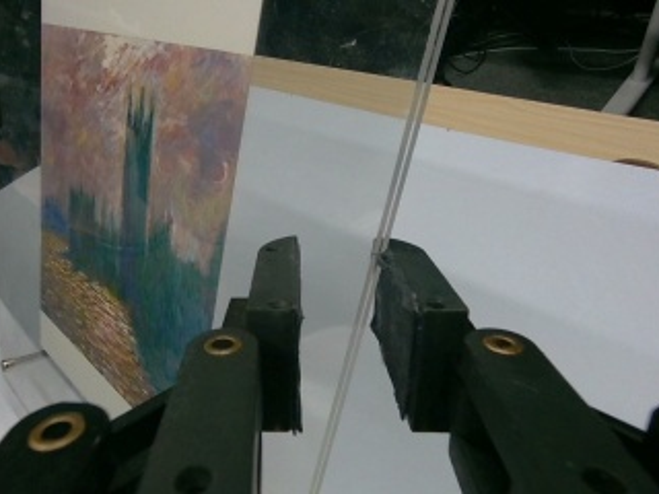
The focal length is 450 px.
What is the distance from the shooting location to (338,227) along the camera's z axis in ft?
0.294

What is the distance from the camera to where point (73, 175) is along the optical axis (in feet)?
0.605

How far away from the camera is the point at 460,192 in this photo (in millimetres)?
357

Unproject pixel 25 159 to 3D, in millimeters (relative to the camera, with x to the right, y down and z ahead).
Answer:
(-150, -43, 210)

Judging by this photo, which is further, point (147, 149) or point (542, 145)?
point (542, 145)

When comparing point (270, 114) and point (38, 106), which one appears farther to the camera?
point (38, 106)

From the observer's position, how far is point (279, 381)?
0.071 m

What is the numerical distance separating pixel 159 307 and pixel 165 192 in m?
0.041

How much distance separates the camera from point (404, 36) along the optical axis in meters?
0.077

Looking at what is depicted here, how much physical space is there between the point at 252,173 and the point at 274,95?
19mm

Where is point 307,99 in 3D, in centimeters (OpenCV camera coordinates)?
(-0.5, -3.0, 9.0)

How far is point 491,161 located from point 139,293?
30.7 centimetres

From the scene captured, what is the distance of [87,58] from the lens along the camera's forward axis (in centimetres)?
16.9

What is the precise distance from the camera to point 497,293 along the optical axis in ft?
0.944

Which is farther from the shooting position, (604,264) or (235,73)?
(604,264)

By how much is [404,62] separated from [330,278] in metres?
0.043

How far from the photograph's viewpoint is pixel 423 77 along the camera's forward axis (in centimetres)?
7.7

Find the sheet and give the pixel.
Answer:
[414,124]
